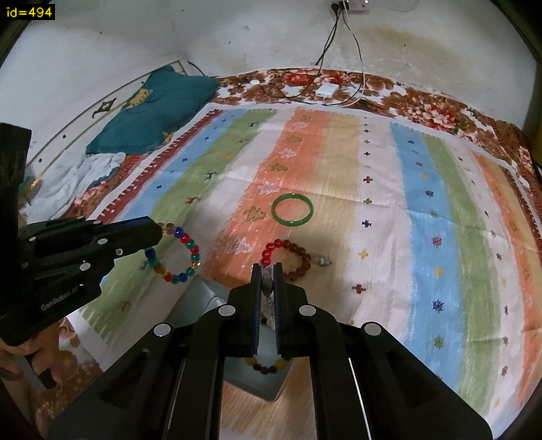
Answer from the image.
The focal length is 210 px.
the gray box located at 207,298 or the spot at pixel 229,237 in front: The gray box located at 207,298.
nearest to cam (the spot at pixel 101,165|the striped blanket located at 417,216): The striped blanket located at 417,216.
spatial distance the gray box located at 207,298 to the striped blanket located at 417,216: 373 millimeters.
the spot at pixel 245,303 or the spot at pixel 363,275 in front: The spot at pixel 245,303.
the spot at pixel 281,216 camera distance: 356 millimeters.
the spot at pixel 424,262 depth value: 259 millimeters.
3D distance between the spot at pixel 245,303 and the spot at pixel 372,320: 218 millimeters.
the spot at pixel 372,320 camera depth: 223 millimeters.
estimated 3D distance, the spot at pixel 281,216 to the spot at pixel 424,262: 255 millimeters.
